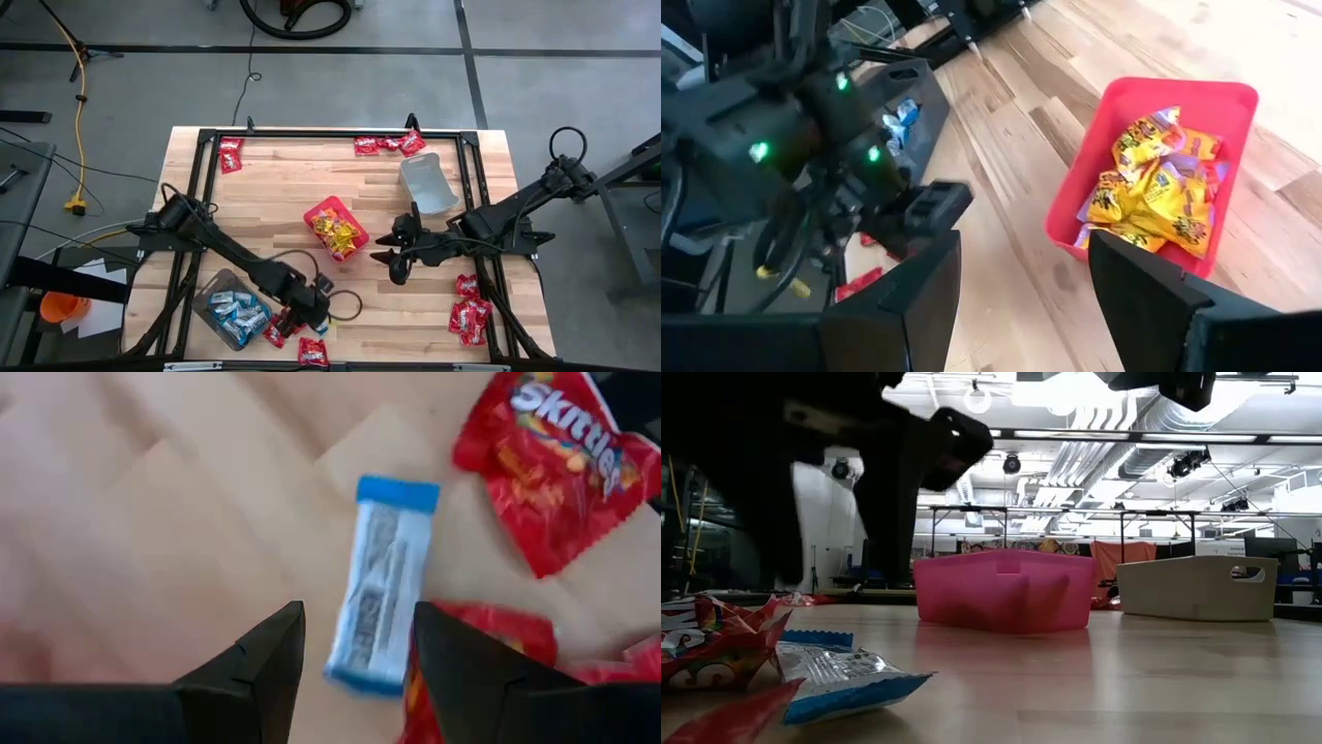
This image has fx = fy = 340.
> Work out how far point x=33, y=592 is from the camera's viewpoint. Use cm.
Around 15.4 cm
> Find the distance between point x=73, y=612 and the camera. Use cm.
Around 15.3 cm
> Could you estimate how far point x=288, y=417 is from the camera in cm?
Around 15.3 cm
> distance camera the blue-and-white candy packet at x=382, y=593
Use cm.
Around 13.5 cm
> So how far away from us is point x=396, y=397 in this picture in cm?
Around 15.1 cm
> Is the distance from the camera to point x=378, y=579 smaller than the distance from the camera to point x=110, y=410? Write 1 for yes and 0 for no.
1
> Work out how far point x=484, y=466 is from the camera's viewpoint. Use cm.
Around 13.8 cm
> The blue-and-white candy packet at x=382, y=593 to point x=288, y=417, how far in cm?
Around 9.1 cm
